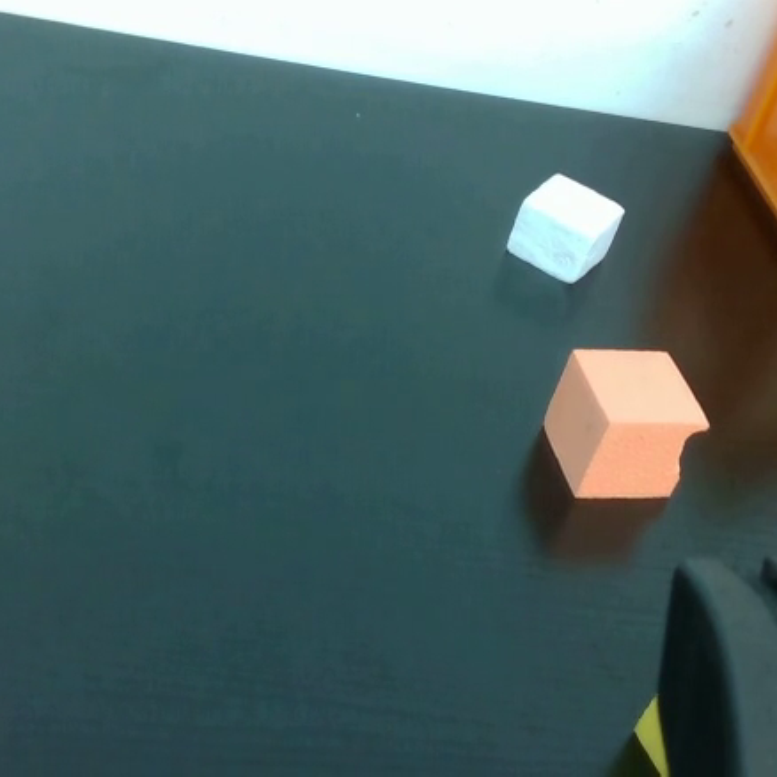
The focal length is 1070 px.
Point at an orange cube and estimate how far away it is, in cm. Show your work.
Position in the image: (625, 423)
Edges: (543, 424), (708, 424)
Size in pixels = 708 - 543 = 165 px
Real size ≈ 5.8 cm
Distance from the camera = focal length × real size / size in pixels = 1070 × 5.8 / 165 = 37.6 cm
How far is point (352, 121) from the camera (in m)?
0.554
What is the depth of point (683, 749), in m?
0.106
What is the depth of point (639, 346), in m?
0.445
